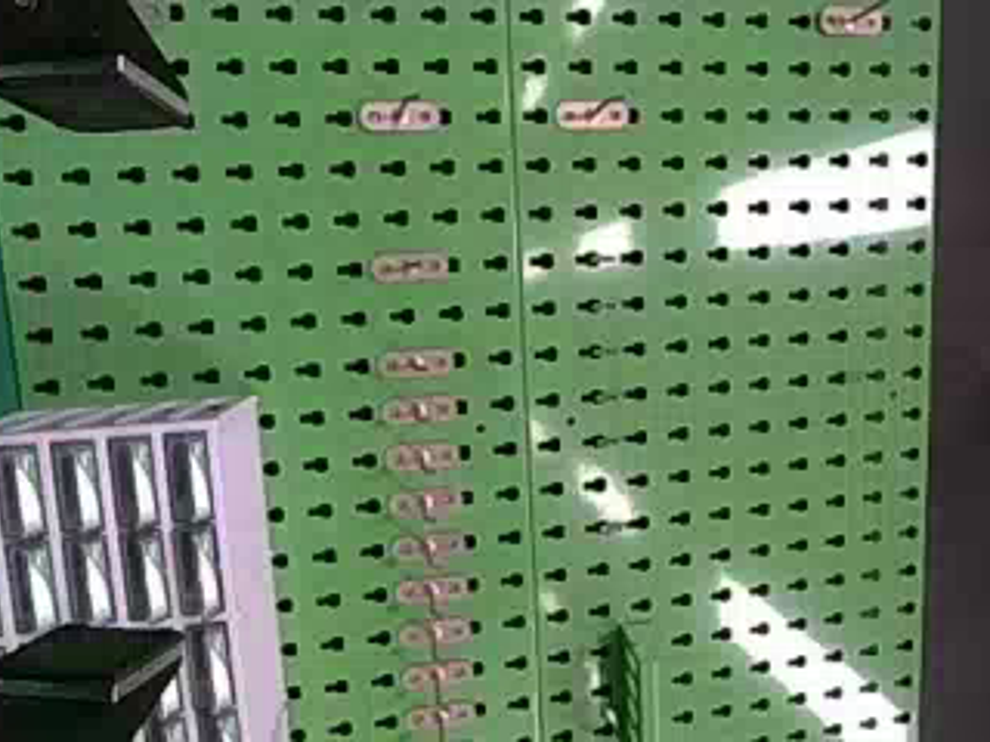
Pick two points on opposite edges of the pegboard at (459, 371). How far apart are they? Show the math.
Actual size ≈ 98.7 cm
Endpoints: (20, 371), (926, 371)
Size in the image = 926 - 20 = 906 px
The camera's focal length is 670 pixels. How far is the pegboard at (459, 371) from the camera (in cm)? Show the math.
Depth = focal length · actual size / size in the image = 670 · 98.7 / 906 = 73.0 cm
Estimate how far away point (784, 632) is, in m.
0.80
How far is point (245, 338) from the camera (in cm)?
66.7
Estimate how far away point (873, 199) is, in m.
0.76
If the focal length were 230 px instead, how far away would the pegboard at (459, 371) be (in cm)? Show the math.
Depth = focal length · actual size / size in the image = 230 · 98.7 / 906 = 25.1 cm
